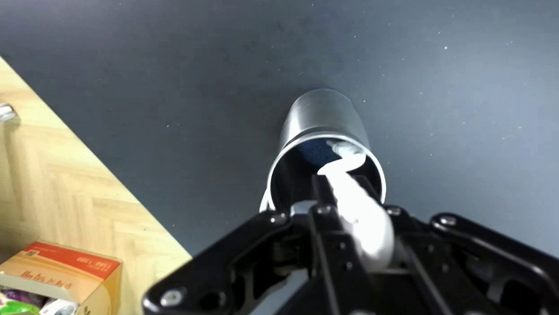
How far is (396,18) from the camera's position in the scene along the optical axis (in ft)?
1.329

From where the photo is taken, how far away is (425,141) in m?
0.449

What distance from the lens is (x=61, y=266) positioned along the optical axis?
4.602 feet

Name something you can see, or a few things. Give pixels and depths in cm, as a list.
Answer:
- cardboard box (61, 276): 135.5 cm
- white rod (362, 217): 12.7 cm

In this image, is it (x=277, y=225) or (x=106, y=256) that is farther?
(x=106, y=256)

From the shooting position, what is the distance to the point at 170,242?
1.453 meters

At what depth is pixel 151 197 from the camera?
0.523 meters

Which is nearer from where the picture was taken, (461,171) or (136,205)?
(461,171)

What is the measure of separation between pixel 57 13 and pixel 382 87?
450 millimetres

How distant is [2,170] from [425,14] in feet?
5.738

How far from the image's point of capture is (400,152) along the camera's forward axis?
45.7 cm

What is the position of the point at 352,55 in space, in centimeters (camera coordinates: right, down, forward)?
(9.4, -13.1, 42.4)

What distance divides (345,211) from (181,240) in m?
0.463

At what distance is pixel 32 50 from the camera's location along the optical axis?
471mm

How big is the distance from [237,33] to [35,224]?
1583 millimetres

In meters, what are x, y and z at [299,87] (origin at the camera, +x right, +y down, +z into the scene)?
(0.027, -0.095, 0.445)

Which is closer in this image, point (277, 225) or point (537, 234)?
point (277, 225)

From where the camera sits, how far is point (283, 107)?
17.95 inches
